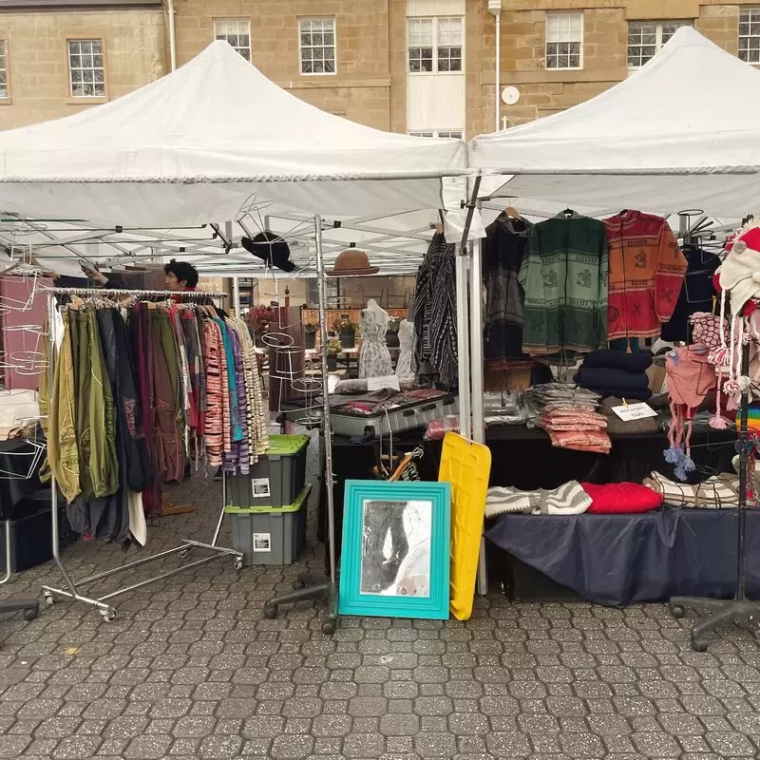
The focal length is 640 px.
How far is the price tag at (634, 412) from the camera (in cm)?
414.5
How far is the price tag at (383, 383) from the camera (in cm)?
576.2
